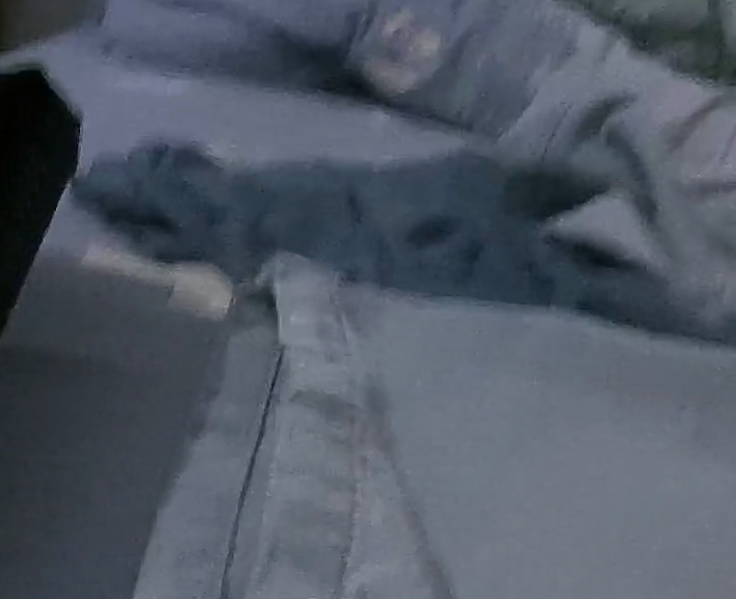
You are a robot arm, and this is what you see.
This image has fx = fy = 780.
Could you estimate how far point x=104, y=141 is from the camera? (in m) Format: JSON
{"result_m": 0.529}
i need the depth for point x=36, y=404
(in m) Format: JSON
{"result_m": 0.227}
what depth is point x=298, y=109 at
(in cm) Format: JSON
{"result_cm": 74.9}
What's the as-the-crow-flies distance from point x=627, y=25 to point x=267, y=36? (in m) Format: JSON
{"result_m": 0.426}
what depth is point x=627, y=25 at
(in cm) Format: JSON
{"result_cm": 86.3}
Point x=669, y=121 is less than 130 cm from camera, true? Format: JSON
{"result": true}
